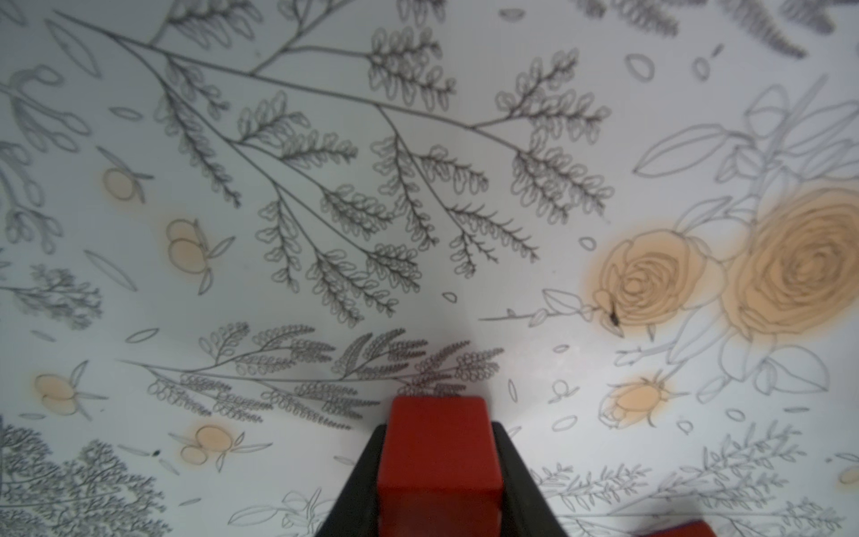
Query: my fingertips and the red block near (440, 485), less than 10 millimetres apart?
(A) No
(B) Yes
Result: A
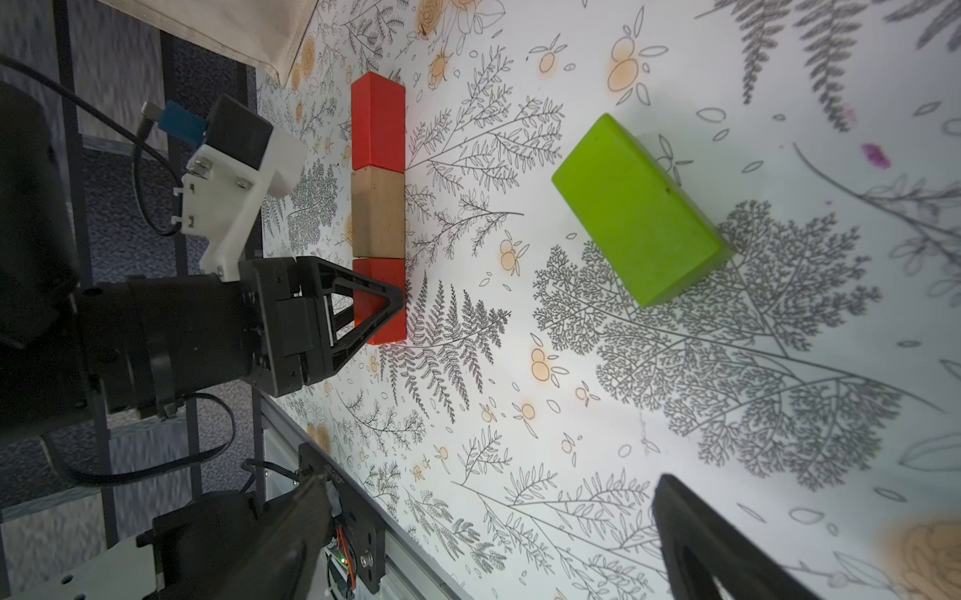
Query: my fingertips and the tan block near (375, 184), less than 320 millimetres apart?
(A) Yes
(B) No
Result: A
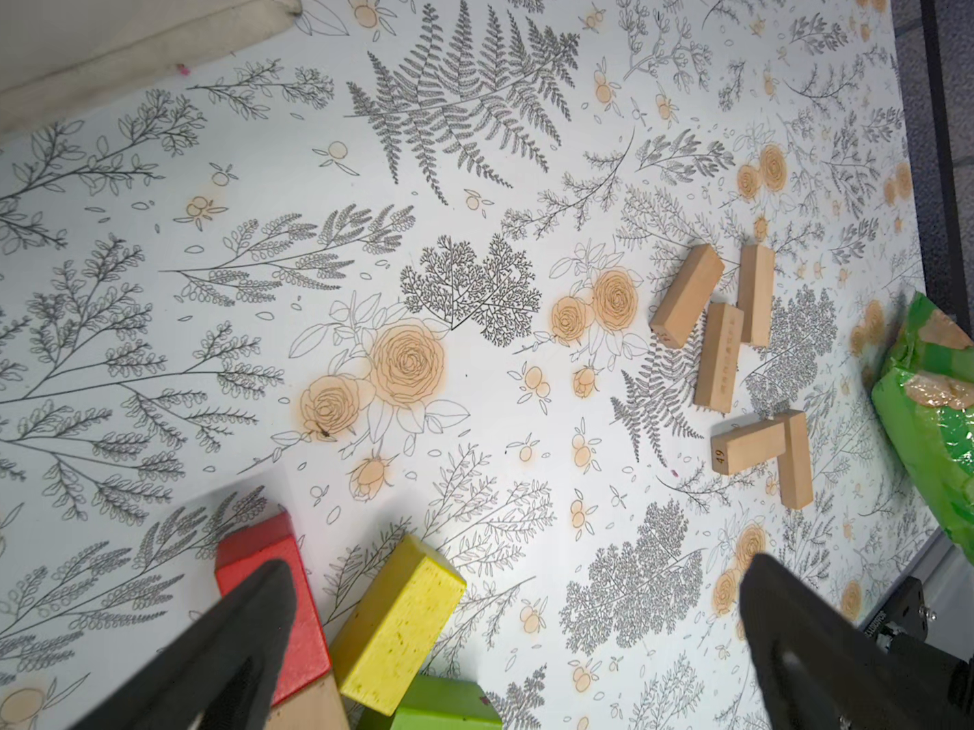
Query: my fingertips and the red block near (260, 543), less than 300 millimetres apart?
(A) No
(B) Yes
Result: B
